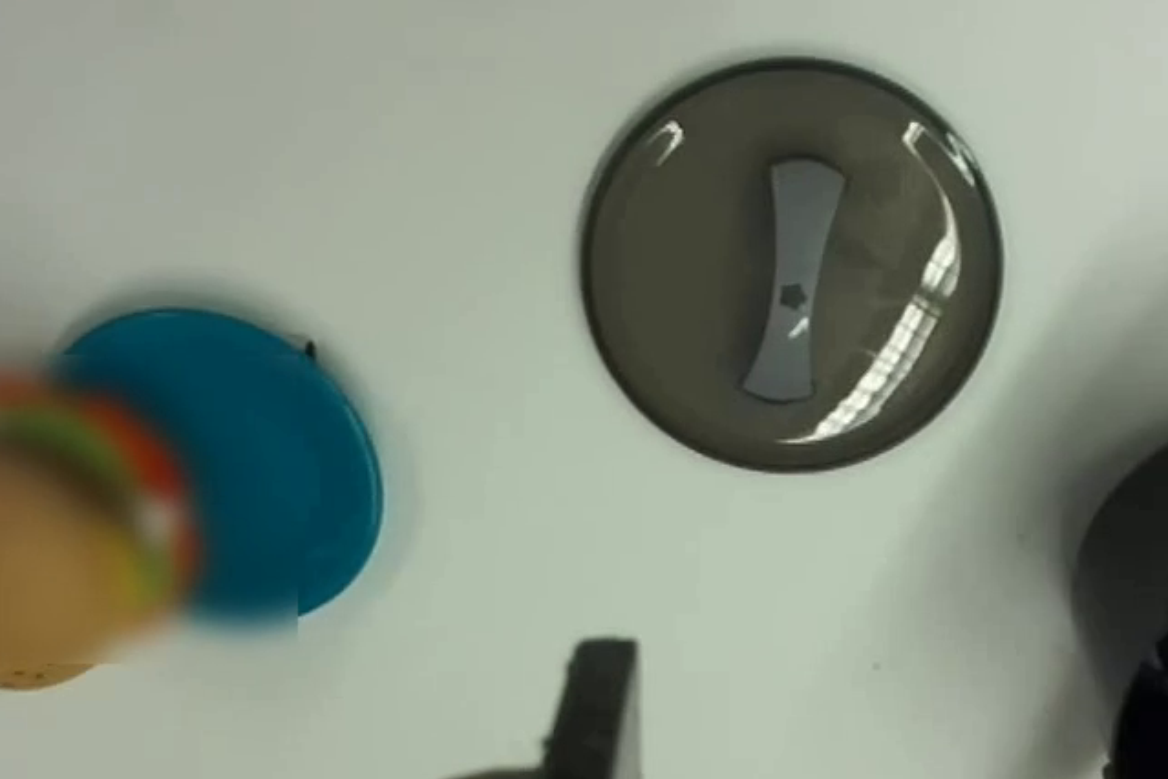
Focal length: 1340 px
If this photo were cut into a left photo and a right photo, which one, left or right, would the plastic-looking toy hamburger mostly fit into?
left
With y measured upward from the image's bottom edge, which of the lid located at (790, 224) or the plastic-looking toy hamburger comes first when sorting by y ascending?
the plastic-looking toy hamburger
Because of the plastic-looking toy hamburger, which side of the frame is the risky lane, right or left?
left
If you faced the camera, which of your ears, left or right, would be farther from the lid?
right
